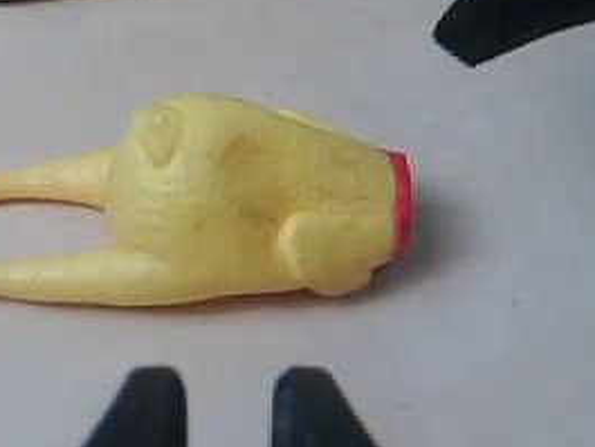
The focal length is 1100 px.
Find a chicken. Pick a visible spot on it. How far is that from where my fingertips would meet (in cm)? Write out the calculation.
Where the fingertips would meet: pixel (238, 443), depth ≈ 12.0 cm
Chicken: pixel (232, 198), depth ≈ 43.4 cm
Forward = object depth − fingertip depth = 43.4 − 12.0 = 31.4 cm
Right of the fingertips ≈ 0.2 cm
Down from the fingertips ≈ -1.2 cm
Distance = √(forward² + right² + down²) = √(31.4² + 0.2² + (-1.2)²) = 31.4 cm
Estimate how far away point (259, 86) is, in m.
0.565
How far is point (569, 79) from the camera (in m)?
0.596
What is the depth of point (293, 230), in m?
0.445
